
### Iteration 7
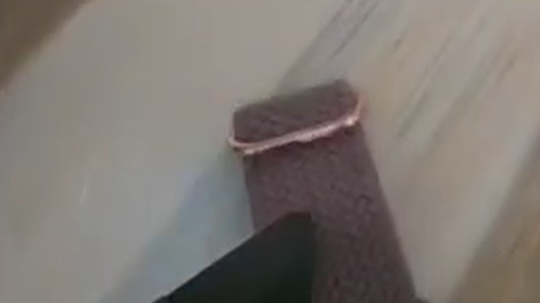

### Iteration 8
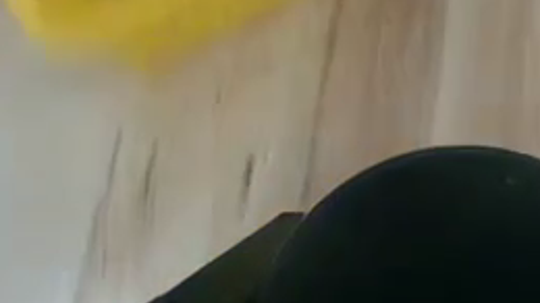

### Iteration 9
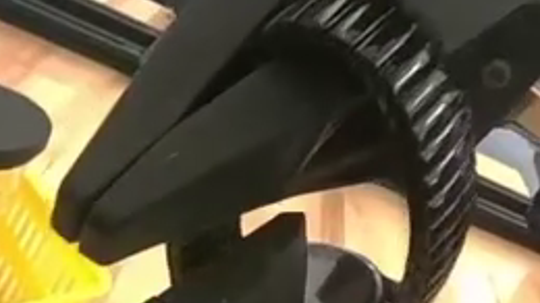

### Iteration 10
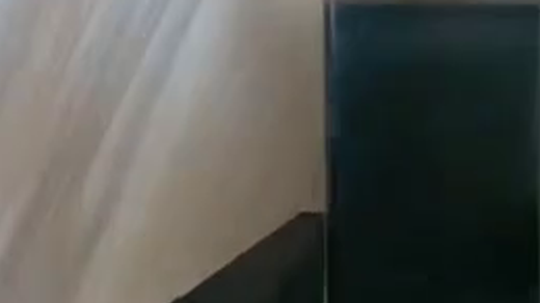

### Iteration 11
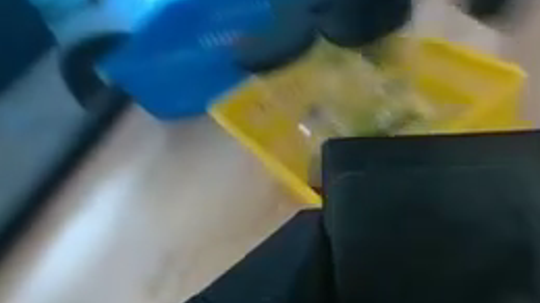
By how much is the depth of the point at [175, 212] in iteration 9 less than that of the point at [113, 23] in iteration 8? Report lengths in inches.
2.0in
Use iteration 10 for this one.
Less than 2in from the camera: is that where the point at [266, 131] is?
no
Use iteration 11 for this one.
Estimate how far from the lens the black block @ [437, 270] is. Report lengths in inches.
3.6in
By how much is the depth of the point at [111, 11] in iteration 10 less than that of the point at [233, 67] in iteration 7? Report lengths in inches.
1.0in
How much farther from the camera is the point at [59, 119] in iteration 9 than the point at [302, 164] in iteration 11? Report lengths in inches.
3.1in
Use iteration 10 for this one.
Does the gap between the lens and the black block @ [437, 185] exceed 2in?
yes
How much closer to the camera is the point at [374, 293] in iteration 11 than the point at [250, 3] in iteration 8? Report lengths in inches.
3.7in
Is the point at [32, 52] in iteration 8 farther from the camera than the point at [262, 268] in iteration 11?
yes
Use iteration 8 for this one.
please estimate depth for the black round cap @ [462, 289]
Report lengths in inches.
2.8in
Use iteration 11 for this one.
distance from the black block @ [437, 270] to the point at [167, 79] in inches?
17.4in
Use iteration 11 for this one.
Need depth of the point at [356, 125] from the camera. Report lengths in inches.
14.0in
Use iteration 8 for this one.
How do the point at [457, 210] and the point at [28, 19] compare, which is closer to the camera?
the point at [457, 210]
